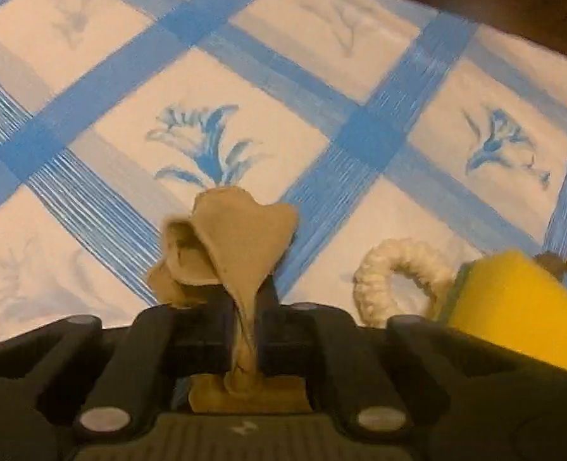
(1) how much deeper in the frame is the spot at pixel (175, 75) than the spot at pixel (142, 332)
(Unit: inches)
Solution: Roughly 5.0 inches
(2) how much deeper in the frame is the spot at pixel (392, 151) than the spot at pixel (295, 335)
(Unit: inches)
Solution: Roughly 4.8 inches
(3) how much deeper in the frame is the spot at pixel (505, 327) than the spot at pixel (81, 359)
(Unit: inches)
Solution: Roughly 1.9 inches
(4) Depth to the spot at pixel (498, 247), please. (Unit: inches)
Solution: Roughly 8.4 inches
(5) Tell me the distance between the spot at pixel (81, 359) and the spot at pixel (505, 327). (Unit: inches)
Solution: Roughly 4.6 inches
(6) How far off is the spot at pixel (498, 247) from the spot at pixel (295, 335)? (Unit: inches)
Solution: Roughly 6.0 inches
